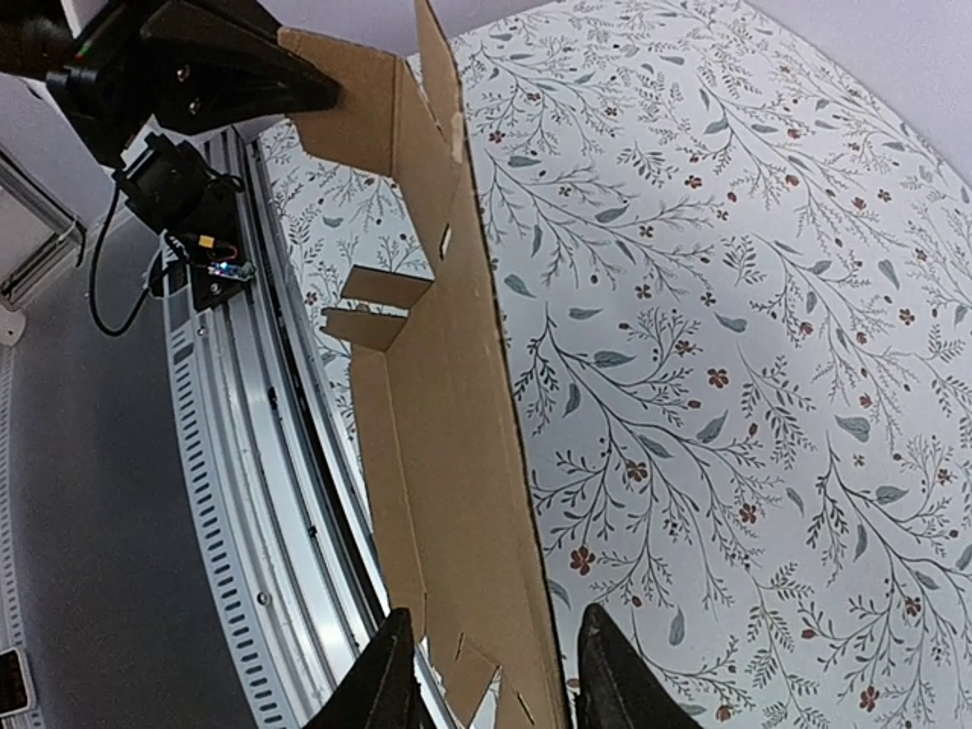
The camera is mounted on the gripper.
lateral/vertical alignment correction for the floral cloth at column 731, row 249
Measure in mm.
Jog 212 mm right and 4 mm up.
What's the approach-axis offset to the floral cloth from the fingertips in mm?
349 mm in the pointing direction.
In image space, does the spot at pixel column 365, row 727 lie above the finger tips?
No.
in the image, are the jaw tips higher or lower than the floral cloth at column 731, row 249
In the image, the jaw tips appear lower than the floral cloth at column 731, row 249.
